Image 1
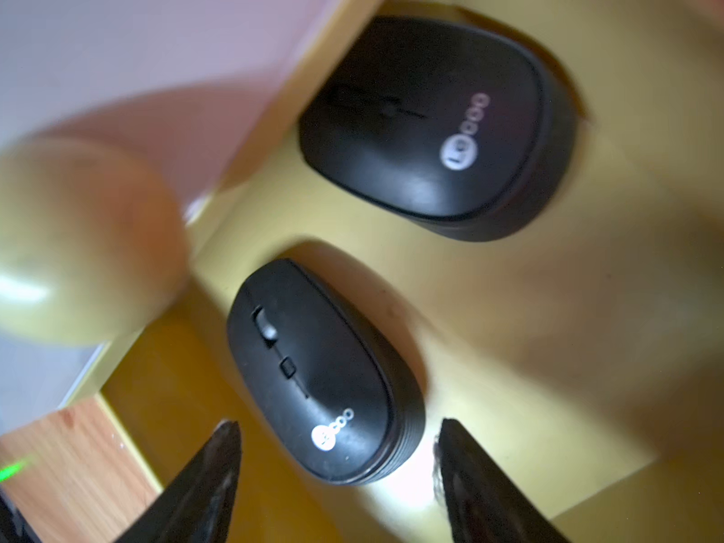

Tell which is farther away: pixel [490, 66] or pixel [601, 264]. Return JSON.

{"value": "pixel [601, 264]"}

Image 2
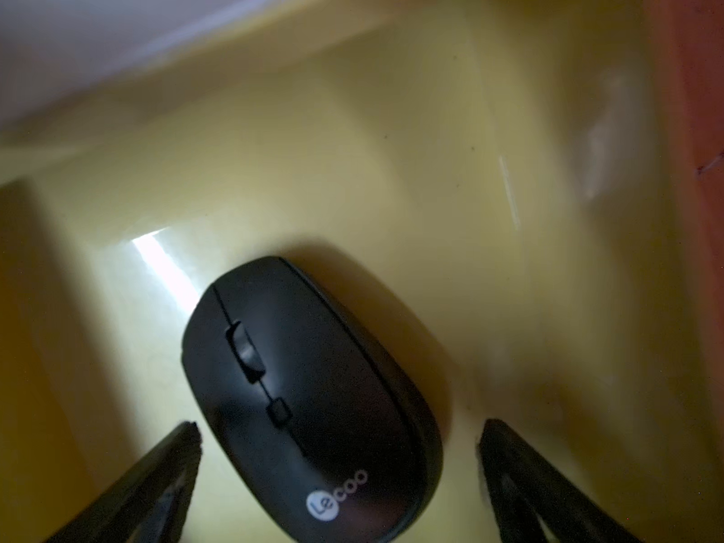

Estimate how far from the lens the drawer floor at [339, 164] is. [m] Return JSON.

{"value_m": 0.105}

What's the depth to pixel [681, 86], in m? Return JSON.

{"value_m": 0.099}

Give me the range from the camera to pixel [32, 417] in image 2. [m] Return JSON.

{"value_m": 0.107}

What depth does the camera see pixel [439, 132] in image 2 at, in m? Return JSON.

{"value_m": 0.102}

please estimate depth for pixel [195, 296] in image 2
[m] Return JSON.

{"value_m": 0.113}

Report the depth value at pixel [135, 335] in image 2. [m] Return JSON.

{"value_m": 0.117}

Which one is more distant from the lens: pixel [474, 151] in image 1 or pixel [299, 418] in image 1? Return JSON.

{"value": "pixel [299, 418] in image 1"}

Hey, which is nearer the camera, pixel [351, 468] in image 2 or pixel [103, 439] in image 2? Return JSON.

{"value": "pixel [351, 468] in image 2"}

